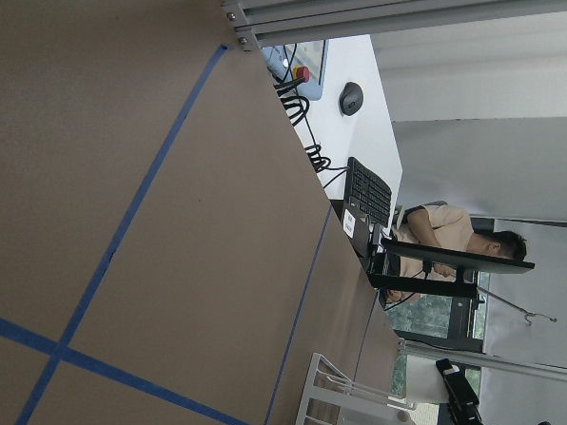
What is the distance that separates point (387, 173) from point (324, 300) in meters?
0.857

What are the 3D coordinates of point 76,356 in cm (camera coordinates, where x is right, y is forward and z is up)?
(-16.2, 34.5, -11.2)

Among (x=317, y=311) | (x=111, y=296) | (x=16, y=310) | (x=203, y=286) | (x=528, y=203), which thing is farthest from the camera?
(x=528, y=203)

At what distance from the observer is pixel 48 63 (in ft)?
1.018

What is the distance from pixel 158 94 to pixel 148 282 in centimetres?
17.5

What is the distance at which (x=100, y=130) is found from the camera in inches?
13.89

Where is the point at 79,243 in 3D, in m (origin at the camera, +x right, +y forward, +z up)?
(-0.158, 0.342, -0.024)

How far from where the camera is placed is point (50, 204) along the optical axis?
0.319 metres

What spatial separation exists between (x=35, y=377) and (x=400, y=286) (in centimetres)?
105.2

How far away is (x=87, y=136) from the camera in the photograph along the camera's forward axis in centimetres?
34.2

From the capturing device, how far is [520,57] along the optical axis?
2.258 meters

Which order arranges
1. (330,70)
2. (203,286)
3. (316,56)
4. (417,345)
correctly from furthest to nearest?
(417,345), (330,70), (316,56), (203,286)

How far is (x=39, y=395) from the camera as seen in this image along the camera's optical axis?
1.044 ft

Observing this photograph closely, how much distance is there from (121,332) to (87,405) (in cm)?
6.1

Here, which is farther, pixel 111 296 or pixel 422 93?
pixel 422 93

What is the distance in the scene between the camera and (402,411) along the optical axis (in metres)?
0.673

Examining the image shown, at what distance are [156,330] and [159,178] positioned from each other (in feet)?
0.477

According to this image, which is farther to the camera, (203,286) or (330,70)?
(330,70)

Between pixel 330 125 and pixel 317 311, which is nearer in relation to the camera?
pixel 317 311

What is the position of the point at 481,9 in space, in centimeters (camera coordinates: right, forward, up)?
(17.8, 39.5, 18.2)

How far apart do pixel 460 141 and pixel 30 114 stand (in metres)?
2.356

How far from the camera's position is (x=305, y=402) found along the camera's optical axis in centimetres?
74.8

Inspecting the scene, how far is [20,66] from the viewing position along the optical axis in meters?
0.293
